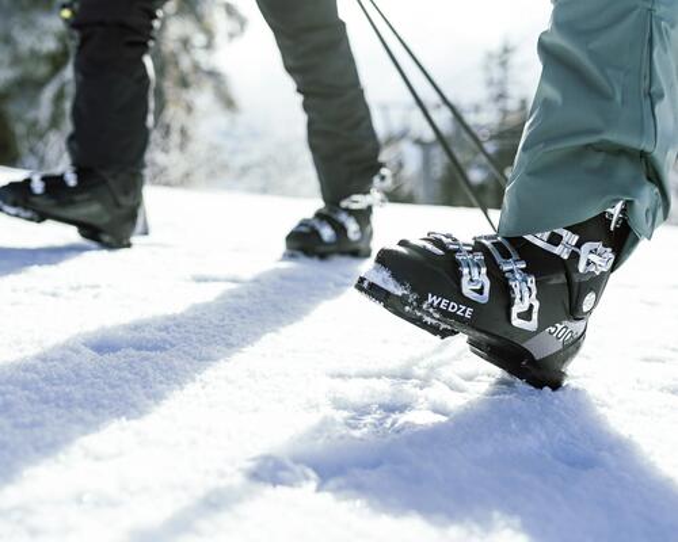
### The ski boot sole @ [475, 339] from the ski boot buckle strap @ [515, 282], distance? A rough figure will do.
Around 0.1 m

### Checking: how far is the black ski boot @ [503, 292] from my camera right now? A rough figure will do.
Around 1.5 m

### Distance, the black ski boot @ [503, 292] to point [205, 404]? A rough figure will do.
Around 0.4 m

